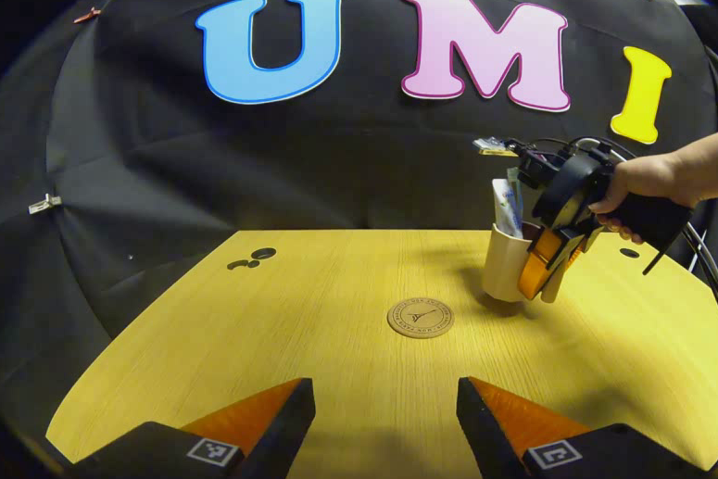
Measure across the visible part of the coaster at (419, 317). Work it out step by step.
Actual size ≈ 8.6 cm
Opposite edges: (387, 320), (454, 316)
Size in pixels = √((454 − 387)² + (320 − 316)²) = 67 px
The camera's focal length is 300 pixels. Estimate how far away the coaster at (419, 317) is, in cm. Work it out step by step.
Distance from the camera = focal length × actual size ÷ size in pixels = 300 × 8.6 ÷ 67 = 38.5 cm
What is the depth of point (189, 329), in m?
0.338
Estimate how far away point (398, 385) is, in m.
0.269
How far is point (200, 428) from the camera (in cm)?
8.1
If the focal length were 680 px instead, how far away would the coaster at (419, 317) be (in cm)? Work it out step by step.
Distance from the camera = focal length × actual size ÷ size in pixels = 680 × 8.6 ÷ 67 = 87.3 cm
